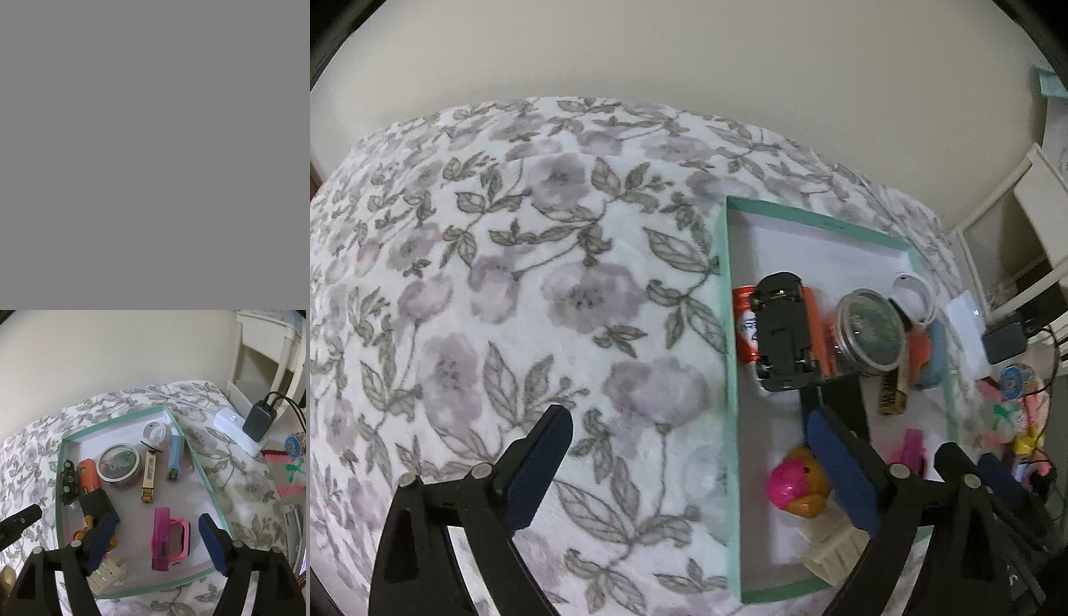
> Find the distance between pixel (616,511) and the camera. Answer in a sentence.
The distance between the lens and pixel (616,511) is 14.7 centimeters.
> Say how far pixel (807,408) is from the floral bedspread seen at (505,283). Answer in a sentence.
From pixel (807,408) to the floral bedspread seen at (505,283) it is 23.3 centimeters.
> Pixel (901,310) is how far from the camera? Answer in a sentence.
Pixel (901,310) sits 22.0 centimeters from the camera.
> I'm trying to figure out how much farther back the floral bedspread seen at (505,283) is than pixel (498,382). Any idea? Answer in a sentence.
In this image, the floral bedspread seen at (505,283) is behind pixel (498,382) by roughly 3.1 centimeters.
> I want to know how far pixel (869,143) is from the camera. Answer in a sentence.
The camera sees pixel (869,143) at a depth of 33.8 centimeters.
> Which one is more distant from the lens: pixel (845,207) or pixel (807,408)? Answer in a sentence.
In this photo, of pixel (845,207) and pixel (807,408), the more distant one is pixel (845,207).
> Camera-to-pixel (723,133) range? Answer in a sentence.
The estimated depth of pixel (723,133) from the camera is 32.4 centimeters.
